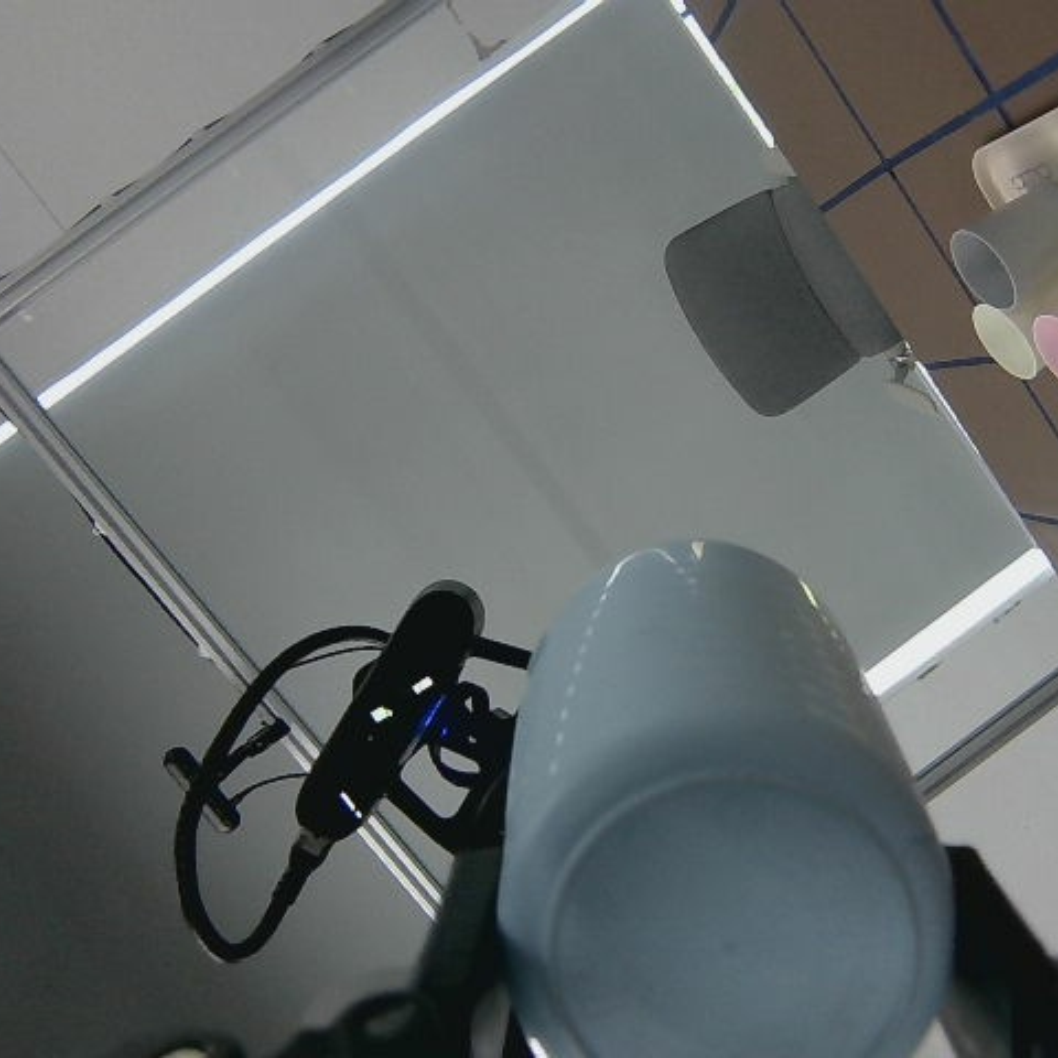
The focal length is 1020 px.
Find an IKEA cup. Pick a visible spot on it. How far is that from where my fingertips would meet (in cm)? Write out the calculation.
Where the fingertips would meet: at (716, 905), depth ≈ 16.0 cm
IKEA cup: at (1010, 254), depth ≈ 77.7 cm
Forward = object depth − fingertip depth = 77.7 − 16.0 = 61.7 cm
Right of the fingertips ≈ 26.6 cm
Down from the fingertips ≈ -26.4 cm
Distance = √(forward² + right² + down²) = √(61.7² + 26.6² + (-26.4)²) = 72.2 cm
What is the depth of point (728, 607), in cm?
16.0
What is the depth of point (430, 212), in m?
2.090
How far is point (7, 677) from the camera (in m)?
2.143
